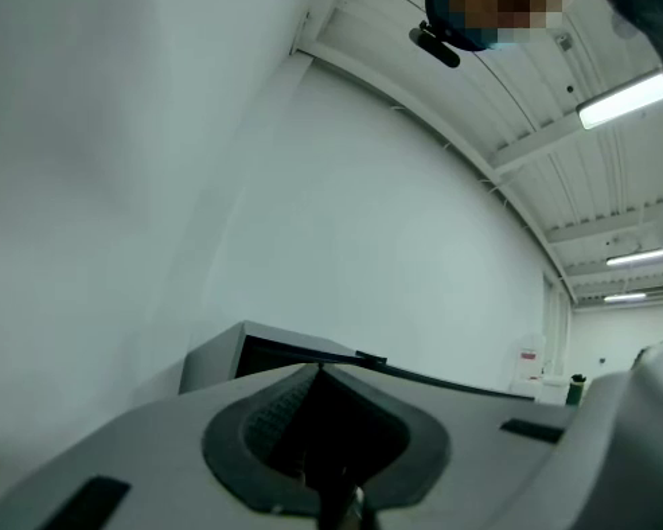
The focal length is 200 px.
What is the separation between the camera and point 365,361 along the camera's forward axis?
0.562 meters

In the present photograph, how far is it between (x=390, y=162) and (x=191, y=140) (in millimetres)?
1197

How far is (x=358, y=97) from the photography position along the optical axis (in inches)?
50.77

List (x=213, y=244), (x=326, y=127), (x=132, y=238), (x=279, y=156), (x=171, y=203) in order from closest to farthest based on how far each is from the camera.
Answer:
(x=132, y=238), (x=171, y=203), (x=213, y=244), (x=279, y=156), (x=326, y=127)

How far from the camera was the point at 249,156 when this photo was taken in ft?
2.684

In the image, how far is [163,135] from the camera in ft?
1.171

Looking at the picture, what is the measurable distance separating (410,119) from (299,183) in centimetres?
136.8

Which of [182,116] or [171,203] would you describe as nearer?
[182,116]

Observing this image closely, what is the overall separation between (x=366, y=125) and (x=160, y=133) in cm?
130.4

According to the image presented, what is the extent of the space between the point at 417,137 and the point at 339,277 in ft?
4.688

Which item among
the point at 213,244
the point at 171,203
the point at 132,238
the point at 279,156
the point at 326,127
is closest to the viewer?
the point at 132,238

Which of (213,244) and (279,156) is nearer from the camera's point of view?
(213,244)

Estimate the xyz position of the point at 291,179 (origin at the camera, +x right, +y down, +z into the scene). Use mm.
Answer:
(-195, -421, 937)

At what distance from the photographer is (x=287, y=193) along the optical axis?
91.7 cm

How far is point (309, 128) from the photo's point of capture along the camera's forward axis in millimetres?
1043

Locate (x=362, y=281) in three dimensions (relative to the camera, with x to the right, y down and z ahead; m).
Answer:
(0.158, 0.086, 1.031)

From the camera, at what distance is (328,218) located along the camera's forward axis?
3.277ft

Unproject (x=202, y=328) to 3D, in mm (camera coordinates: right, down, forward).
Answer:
(-491, 249, 673)

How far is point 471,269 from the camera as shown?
1497 millimetres

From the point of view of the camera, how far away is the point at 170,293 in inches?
23.79

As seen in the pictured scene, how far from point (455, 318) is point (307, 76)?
6.612ft

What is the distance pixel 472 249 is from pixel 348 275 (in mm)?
1257

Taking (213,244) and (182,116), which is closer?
(182,116)
